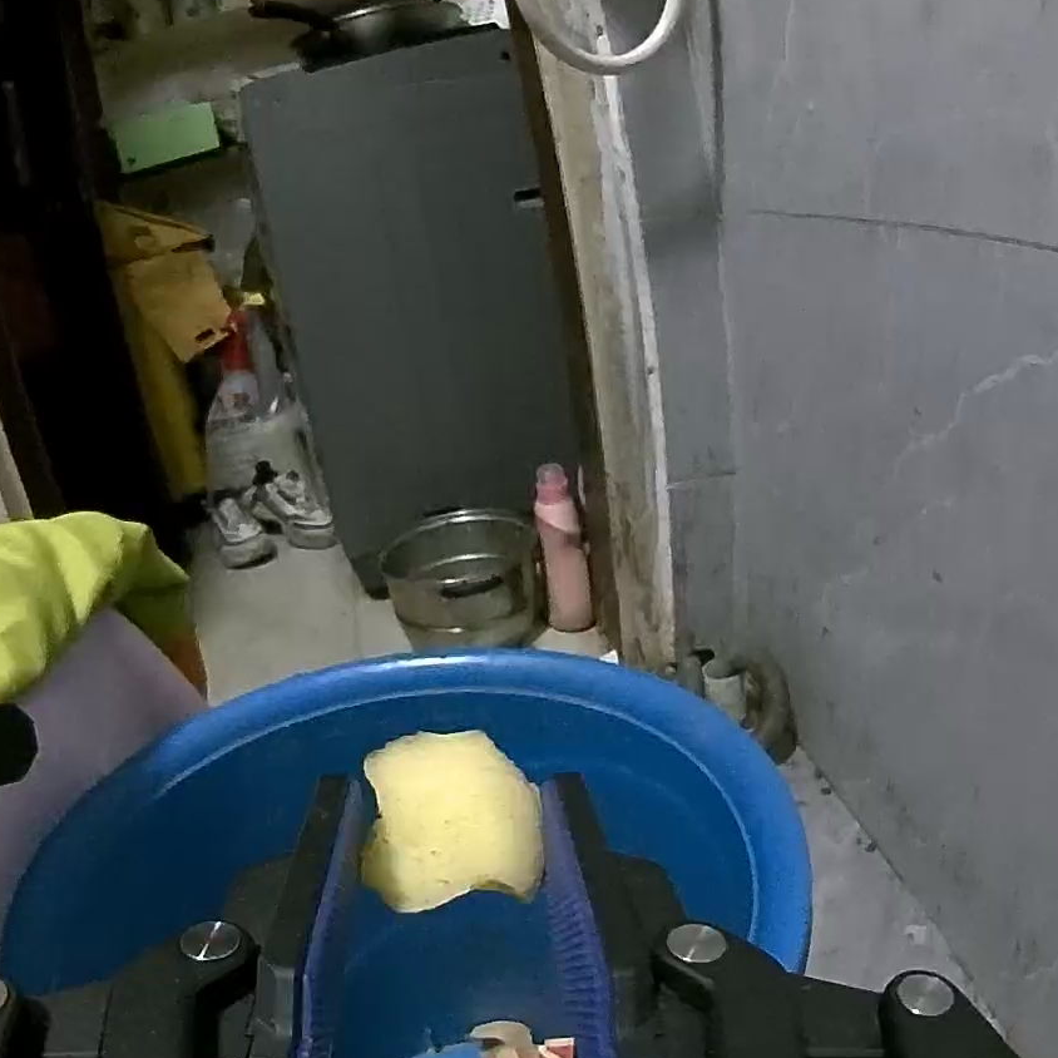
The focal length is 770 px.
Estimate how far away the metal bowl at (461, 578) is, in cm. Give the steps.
Real size ≈ 20.7 cm
Edge pixels: (388, 585), (538, 574)
Size in pixels = √((538 − 388)² + (585 − 574)²) = 150 px
Distance = focal length × real size ÷ size in pixels = 770 × 20.7 ÷ 150 = 106.3 cm
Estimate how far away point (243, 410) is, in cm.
159.5
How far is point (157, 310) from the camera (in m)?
1.517
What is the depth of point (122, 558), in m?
0.321
